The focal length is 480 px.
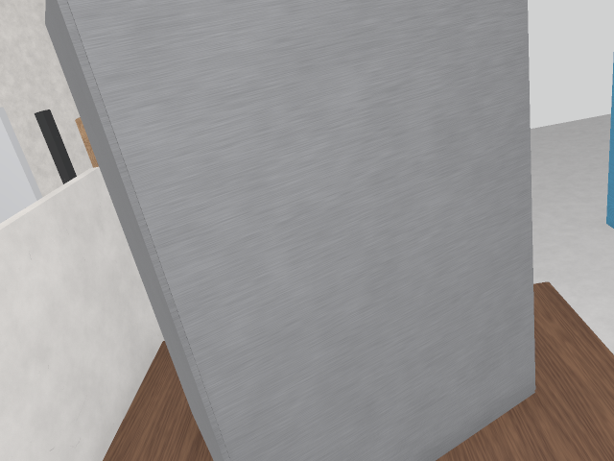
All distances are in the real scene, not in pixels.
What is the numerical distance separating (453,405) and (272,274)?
32.4 centimetres

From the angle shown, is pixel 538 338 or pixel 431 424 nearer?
pixel 431 424

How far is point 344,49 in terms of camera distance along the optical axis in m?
0.40

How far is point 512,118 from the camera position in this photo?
514mm

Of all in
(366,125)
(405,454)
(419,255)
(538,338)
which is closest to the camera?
(366,125)

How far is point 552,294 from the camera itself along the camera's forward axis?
2.861ft

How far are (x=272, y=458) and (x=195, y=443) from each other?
283 millimetres

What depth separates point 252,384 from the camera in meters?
0.44

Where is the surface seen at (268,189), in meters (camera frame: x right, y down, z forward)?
(-0.032, -0.034, 0.401)

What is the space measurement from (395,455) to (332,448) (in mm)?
98

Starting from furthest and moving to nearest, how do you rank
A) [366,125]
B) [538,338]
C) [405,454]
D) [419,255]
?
1. [538,338]
2. [405,454]
3. [419,255]
4. [366,125]

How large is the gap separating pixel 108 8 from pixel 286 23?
0.421 feet

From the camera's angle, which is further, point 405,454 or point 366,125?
point 405,454

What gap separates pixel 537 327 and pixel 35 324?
0.76 meters

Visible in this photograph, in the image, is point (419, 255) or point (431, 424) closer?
point (419, 255)

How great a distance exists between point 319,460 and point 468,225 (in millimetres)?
298

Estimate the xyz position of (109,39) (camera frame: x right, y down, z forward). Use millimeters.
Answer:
(-131, -127, 319)

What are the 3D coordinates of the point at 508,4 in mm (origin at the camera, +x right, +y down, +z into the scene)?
(198, -222, 471)

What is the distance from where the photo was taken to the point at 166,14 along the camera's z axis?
331mm

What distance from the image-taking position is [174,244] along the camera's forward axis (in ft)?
1.23

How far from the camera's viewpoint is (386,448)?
554 millimetres

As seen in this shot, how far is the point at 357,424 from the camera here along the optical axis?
522mm

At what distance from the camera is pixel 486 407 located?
627 millimetres
